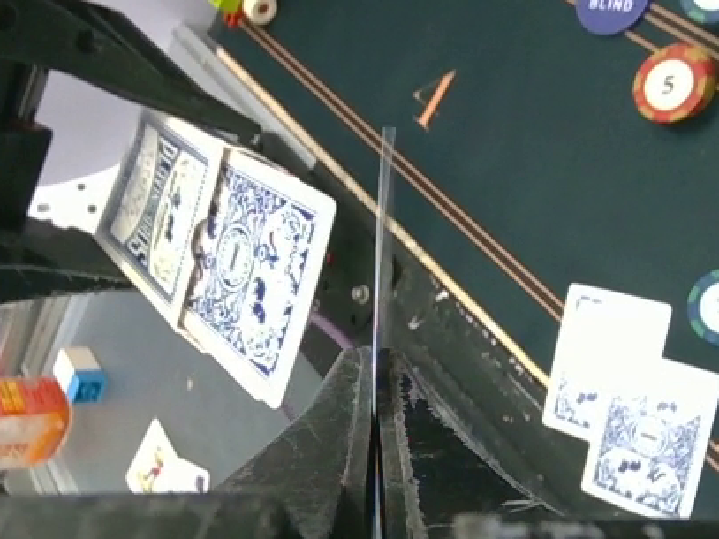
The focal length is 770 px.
[INFO] distance camera to the surface at column 469, row 329: 510 mm
[INFO] the surface at column 493, row 22 vs the surface at column 689, row 345 farther: The surface at column 493, row 22
[INFO] more remote of the surface at column 596, row 483 and the surface at column 403, row 136: The surface at column 403, row 136
[INFO] the surface at column 246, row 352 distance from lens: 235 mm
[INFO] camera range to the surface at column 184, row 117: 290 mm
